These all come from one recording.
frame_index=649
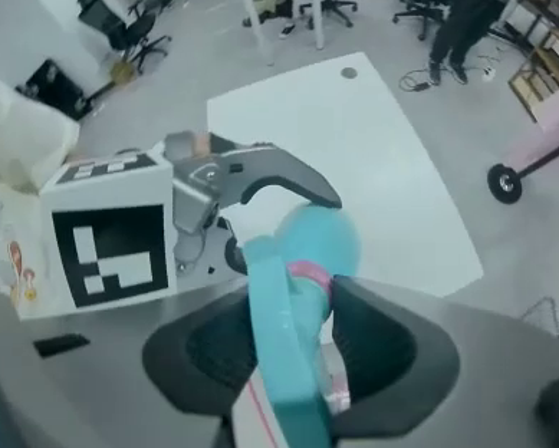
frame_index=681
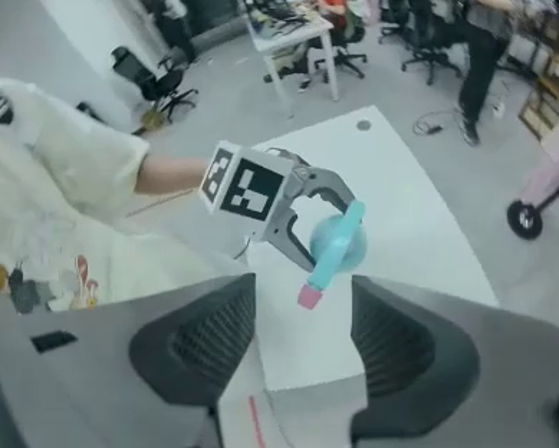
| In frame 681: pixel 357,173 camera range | 2.1 feet |
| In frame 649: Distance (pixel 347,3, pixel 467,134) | 6.2 feet |
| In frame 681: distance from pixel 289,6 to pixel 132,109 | 9.2 feet |
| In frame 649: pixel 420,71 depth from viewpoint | 4.3 feet |
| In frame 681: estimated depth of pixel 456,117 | 4.6 feet |
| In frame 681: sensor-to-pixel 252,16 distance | 4.6 feet |
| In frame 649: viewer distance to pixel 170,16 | 8.0 feet |
